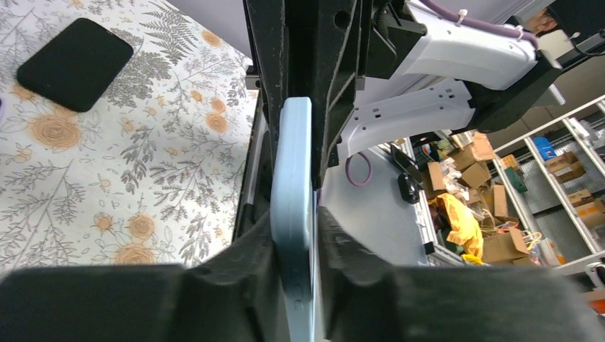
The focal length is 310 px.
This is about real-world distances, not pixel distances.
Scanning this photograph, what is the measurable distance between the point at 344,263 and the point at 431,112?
1.292ft

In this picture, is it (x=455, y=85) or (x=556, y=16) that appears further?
(x=556, y=16)

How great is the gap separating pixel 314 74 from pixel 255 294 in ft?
0.350

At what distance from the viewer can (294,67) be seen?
6.16 inches

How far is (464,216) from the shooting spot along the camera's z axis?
247.5 centimetres

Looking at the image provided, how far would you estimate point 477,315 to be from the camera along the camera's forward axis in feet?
0.101

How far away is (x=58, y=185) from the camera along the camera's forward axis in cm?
31.7

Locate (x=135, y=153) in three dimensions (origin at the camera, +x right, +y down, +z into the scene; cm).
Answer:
(-21.6, -2.7, 39.1)

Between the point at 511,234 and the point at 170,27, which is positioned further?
the point at 511,234

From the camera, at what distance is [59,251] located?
291mm

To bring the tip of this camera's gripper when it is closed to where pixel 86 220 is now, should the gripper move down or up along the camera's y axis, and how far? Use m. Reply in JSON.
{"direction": "down", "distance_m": 0.030}

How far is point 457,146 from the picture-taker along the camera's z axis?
9.644 ft

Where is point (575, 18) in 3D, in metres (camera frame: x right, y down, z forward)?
(0.585, -0.337, 0.656)

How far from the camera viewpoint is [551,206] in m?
3.297

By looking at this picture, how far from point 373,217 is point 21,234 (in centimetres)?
58.7

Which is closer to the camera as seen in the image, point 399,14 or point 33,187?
point 399,14

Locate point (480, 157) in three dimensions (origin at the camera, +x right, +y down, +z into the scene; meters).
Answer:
(1.630, -0.152, 2.814)

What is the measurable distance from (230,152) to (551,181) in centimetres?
388.6

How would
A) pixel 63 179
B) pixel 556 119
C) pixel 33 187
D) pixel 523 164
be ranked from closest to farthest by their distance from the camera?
pixel 33 187 → pixel 63 179 → pixel 556 119 → pixel 523 164

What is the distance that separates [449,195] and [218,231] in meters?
2.546

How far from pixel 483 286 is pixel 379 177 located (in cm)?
79.5

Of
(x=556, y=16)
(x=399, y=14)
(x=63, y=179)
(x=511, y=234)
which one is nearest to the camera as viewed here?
(x=399, y=14)

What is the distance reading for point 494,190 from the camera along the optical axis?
301.3cm

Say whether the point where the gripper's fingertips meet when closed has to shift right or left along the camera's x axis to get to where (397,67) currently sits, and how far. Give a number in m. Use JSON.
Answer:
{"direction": "right", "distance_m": 0.094}

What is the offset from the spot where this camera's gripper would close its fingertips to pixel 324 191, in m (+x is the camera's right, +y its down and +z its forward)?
(0.043, 0.015, 0.466)

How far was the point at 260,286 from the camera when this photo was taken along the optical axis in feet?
0.247

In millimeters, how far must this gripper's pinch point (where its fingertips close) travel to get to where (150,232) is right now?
277
